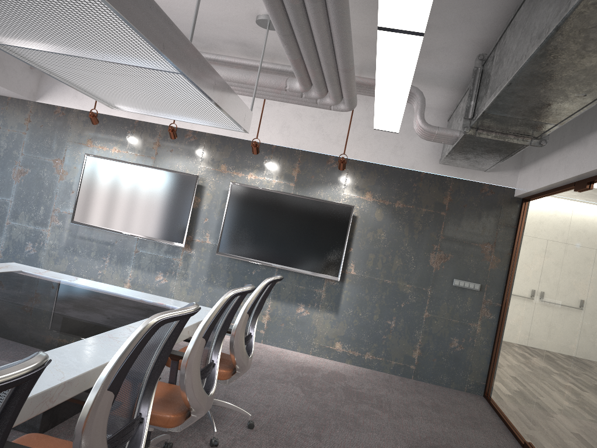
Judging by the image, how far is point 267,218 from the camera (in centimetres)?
656

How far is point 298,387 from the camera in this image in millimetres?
5084

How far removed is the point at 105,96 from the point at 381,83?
8.58 feet

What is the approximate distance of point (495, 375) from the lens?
6.01m

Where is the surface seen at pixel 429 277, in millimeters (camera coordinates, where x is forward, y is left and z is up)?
(6380, -1622, -666)

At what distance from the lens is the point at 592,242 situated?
411cm

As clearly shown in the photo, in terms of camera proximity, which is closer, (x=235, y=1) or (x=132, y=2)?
(x=132, y=2)

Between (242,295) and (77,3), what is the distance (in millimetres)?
1682

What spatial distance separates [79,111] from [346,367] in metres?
4.94

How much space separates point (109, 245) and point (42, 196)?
1197mm

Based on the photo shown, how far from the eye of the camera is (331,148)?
21.7 ft

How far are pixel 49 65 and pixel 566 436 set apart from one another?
4678 millimetres

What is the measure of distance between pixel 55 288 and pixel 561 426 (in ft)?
13.0

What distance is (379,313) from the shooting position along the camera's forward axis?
6.44m

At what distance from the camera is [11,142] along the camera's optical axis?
7227mm

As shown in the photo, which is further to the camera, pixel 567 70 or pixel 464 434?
pixel 464 434

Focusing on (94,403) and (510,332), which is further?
(510,332)

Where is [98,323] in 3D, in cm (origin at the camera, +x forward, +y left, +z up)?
(301, 116, -58)

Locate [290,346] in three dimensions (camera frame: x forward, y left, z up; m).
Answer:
(6.58, 0.11, -1.55)

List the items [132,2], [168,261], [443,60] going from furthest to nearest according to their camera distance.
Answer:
1. [168,261]
2. [443,60]
3. [132,2]

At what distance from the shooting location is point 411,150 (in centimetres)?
647

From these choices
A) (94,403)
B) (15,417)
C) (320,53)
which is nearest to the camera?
(15,417)

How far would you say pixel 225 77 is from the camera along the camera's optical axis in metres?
4.99
